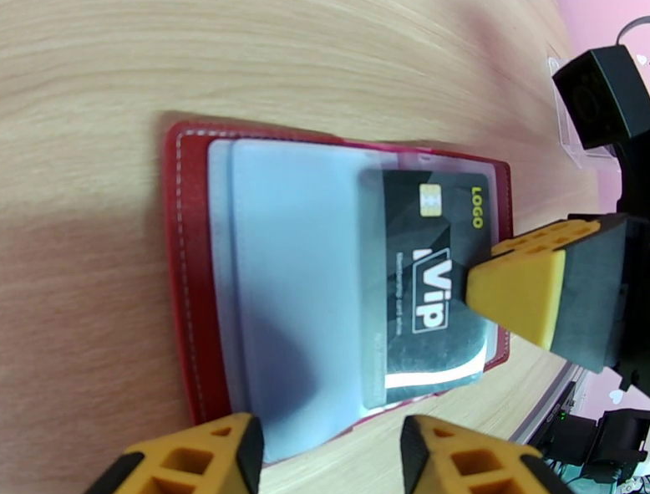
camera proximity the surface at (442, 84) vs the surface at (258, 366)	The surface at (258, 366)
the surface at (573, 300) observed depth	10 centimeters
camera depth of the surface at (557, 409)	32 centimeters
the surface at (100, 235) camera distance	7 centimeters
